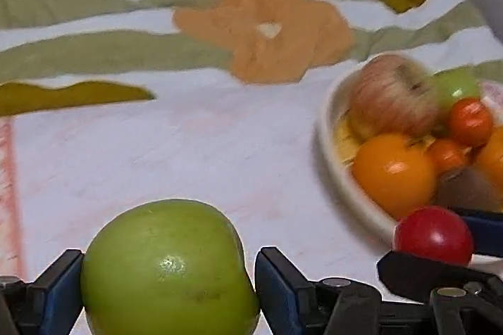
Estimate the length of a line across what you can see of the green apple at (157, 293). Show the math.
Actual size ≈ 4.5 cm
Opposite edges: (85, 314), (245, 268)
Size in the image = √((245 - 85)² + (314 - 268)²) = 166 px
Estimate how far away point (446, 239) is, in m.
0.174
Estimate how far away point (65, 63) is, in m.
0.692
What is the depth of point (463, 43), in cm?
76.3
